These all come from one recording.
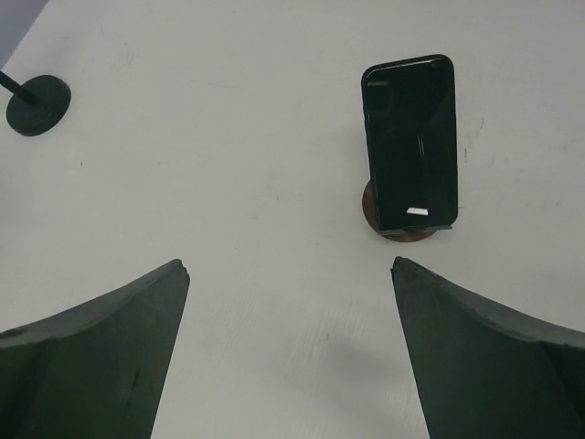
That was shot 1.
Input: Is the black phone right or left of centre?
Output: Right
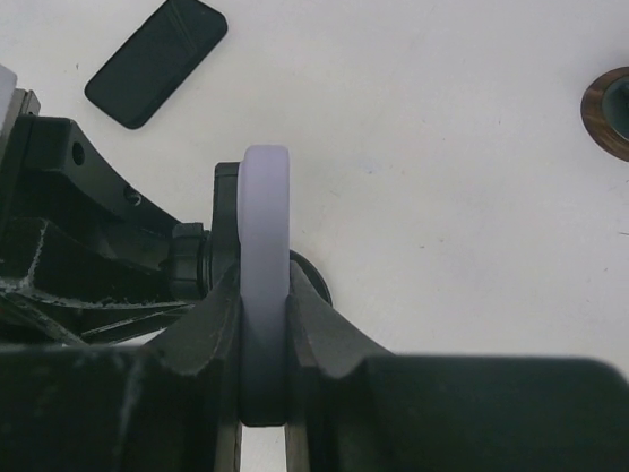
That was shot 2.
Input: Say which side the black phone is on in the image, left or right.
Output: Left
